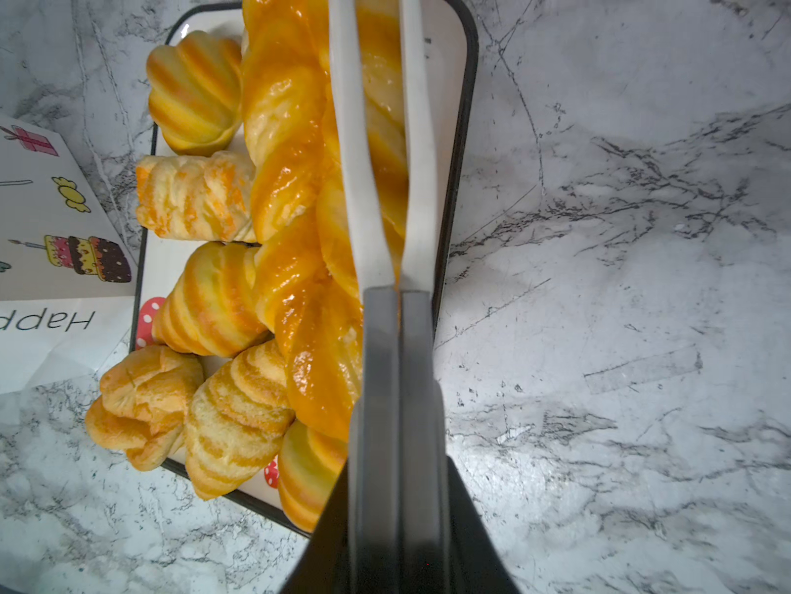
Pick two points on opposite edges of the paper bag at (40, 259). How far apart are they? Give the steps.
Actual size ≈ 23.2 cm
Edge pixels: (40, 128), (40, 384)
Size in the image = 384 − 128 = 256 px
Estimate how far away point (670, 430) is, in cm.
18.5
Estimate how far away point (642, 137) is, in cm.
18.8
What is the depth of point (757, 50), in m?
0.172
